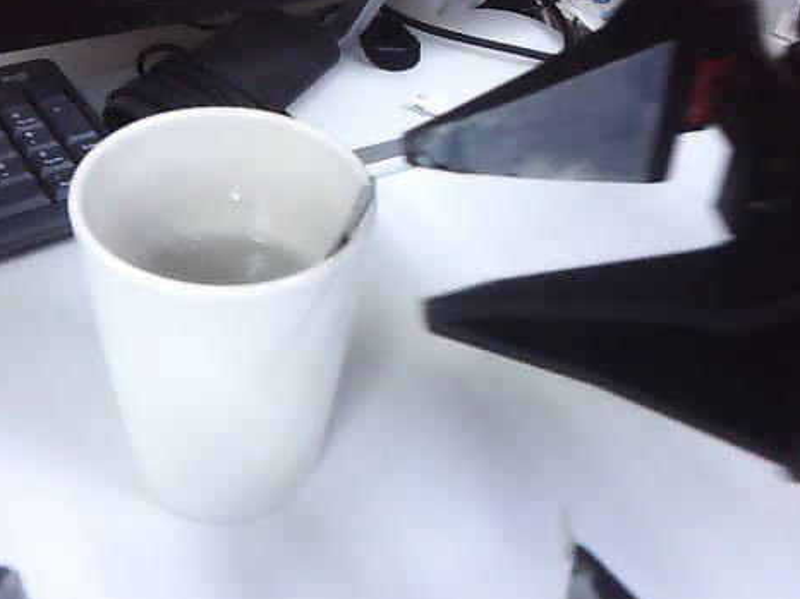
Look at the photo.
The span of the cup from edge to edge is 0.073 m.
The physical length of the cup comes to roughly 0.133 m.
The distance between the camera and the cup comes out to 0.257 m.
